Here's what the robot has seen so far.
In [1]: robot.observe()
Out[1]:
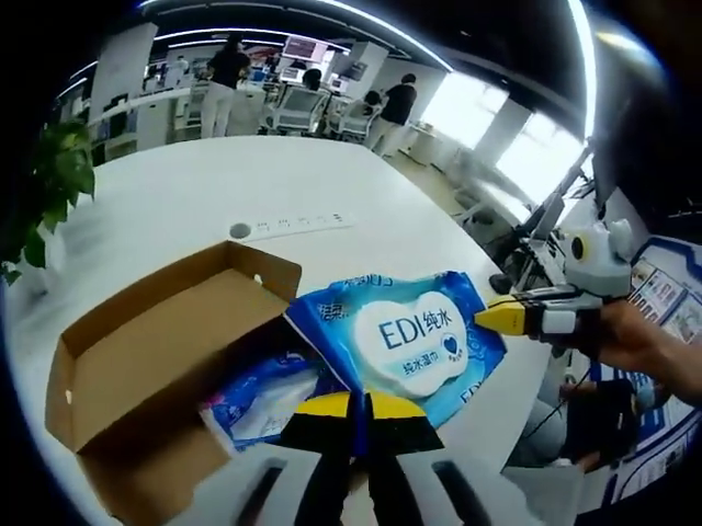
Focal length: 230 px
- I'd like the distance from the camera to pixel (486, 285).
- Estimated at 0.563 m.
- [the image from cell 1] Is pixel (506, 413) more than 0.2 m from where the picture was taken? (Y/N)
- Y
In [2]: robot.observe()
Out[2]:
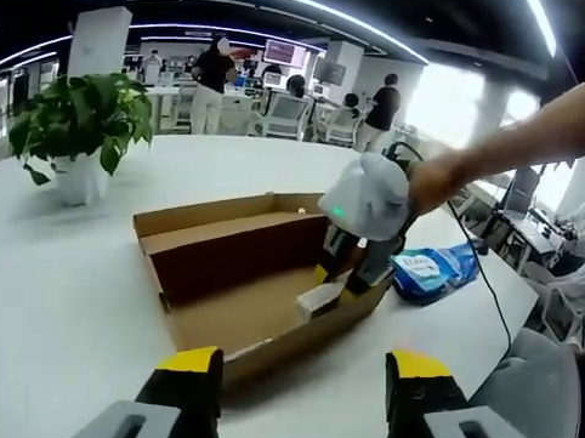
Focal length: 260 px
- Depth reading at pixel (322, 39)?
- Its depth is about 5.043 m.
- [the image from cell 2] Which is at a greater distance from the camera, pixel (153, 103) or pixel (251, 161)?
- I'd go with pixel (153, 103).
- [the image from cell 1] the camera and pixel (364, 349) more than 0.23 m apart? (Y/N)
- N
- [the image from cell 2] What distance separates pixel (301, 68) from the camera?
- It's about 3.034 m away.
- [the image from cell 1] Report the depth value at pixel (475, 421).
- Approximately 0.292 m.
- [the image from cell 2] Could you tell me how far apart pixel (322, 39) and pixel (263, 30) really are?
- Approximately 1.415 m.
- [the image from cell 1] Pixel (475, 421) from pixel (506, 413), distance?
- It comes to 0.093 m.
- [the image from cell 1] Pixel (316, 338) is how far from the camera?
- That's 0.116 m.
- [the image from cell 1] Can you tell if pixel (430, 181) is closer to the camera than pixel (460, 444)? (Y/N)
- N
